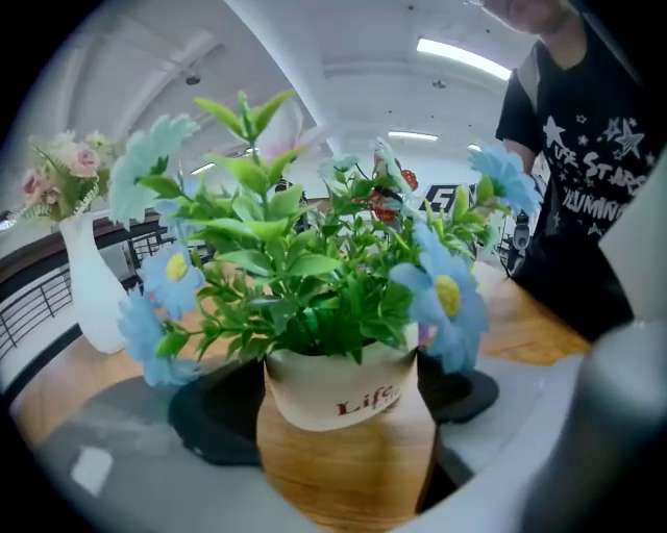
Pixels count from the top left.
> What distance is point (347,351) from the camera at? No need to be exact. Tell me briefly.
Along the camera's viewing axis, point (347,351) is 99 mm out.
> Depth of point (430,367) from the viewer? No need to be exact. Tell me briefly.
Along the camera's viewing axis, point (430,367) is 87 mm out.
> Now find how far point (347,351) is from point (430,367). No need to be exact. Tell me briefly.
The vector from point (430,367) to point (347,351) has a length of 59 mm.
